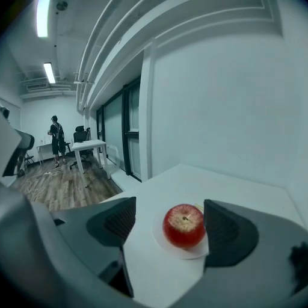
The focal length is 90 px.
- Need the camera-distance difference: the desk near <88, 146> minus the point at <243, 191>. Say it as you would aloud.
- One hundred twenty-six centimetres.
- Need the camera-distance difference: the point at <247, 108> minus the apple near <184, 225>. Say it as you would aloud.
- Fourteen centimetres.
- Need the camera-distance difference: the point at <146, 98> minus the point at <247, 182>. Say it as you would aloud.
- Forty-one centimetres.
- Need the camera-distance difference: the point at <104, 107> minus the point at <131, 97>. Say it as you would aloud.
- One hundred twenty-five centimetres.
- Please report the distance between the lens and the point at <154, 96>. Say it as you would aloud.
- Sixty-seven centimetres.
